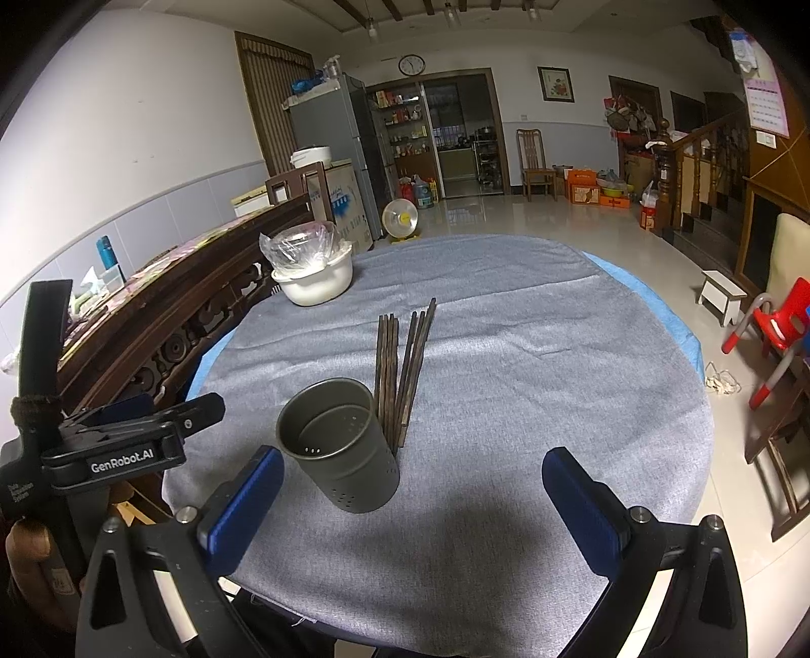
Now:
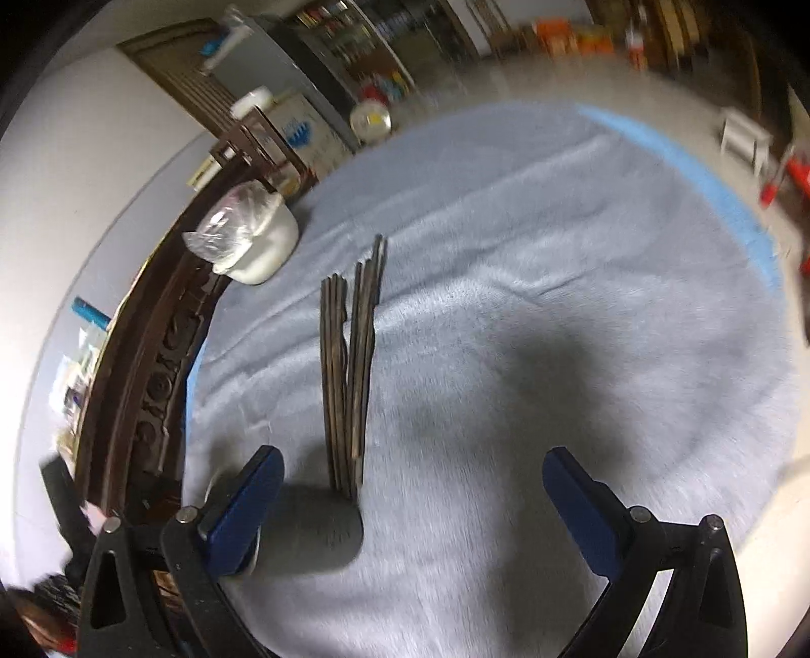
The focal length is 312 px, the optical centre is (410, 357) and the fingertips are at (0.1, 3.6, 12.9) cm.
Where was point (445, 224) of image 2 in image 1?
[481, 307]
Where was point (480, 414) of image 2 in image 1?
[500, 410]
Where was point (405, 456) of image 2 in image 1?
[443, 429]
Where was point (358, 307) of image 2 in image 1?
[415, 337]
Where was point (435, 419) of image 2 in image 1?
[468, 410]
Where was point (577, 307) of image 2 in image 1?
[564, 363]
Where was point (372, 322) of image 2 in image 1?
[423, 349]
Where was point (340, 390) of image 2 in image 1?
[393, 384]
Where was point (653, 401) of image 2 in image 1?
[609, 412]
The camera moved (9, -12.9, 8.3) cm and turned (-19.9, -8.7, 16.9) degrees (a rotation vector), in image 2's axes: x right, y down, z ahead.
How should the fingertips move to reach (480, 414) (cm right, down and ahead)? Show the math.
Same point in image 1: (500, 410)
Lens distortion: small
Without the rotation = (500, 410) rotated by (19.9, 8.7, -16.9) degrees = (552, 263)
Parallax in y = 263 - 414 = -151 px
Pixels from centre = 263 - 357 = -94 px
Depth = (focal length × move down - pixels from centre × move ahead) / parallax = (312 × (-12.9) - (-94) × 8.3) / (-151) = (-4024.8 - (-780.2)) / (-151) = -3244.6 / (-151) = 21.5 cm
Right of the camera ≈ 4.9 cm
Down from the camera ≈ 4.1 cm
From the fingertips = (right, down, depth) - fingertips = (4.9, 4.1, 21.5) - (0.1, 3.6, 12.9) = (4.8, 0.5, 8.6) cm
Would closing now pinch that exact spot? no
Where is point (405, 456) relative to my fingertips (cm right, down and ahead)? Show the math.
Same point in image 1: (443, 429)
Lens distortion: small
Without the rotation = (443, 429) rotated by (19.9, 8.7, -16.9) degrees = (495, 301)
Parallax in y = 301 - 456 = -155 px
Pixels from centre = 301 - 357 = -56 px
Depth = (focal length × move down - pixels from centre × move ahead) / parallax = (312 × (-12.9) - (-56) × 8.3) / (-155) = (-4024.8 - (-464.8)) / (-155) = -3560 / (-155) = 23.0 cm
Right of the camera ≈ -0.4 cm
Down from the camera ≈ 7.6 cm
From the fingertips = (right, down, depth) - fingertips = (-0.4, 7.6, 23.0) - (0.1, 3.6, 12.9) = (-0.5, 4.0, 10.1) cm
Would closing now pinch that exact spot? no
